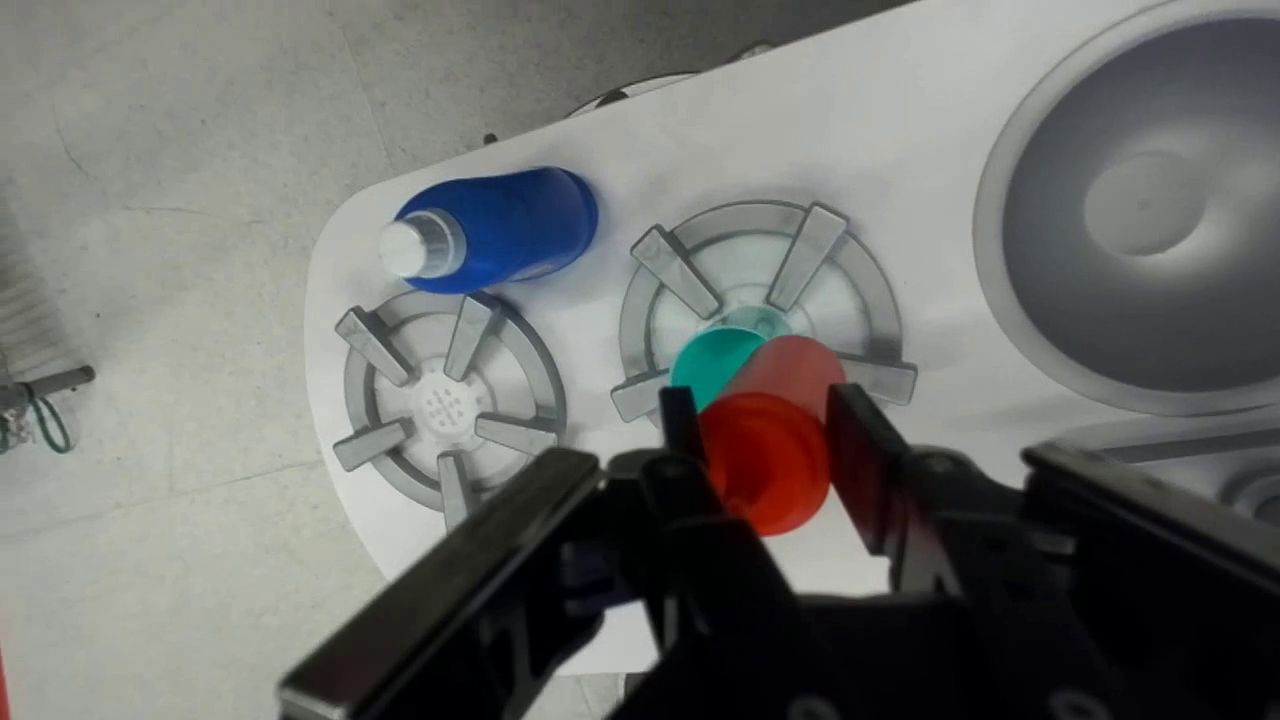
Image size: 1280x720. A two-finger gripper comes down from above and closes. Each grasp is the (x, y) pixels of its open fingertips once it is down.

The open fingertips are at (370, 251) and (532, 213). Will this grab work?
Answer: Yes

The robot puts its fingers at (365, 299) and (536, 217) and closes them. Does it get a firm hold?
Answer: Yes

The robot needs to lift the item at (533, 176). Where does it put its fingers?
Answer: [[435, 158], [481, 302]]

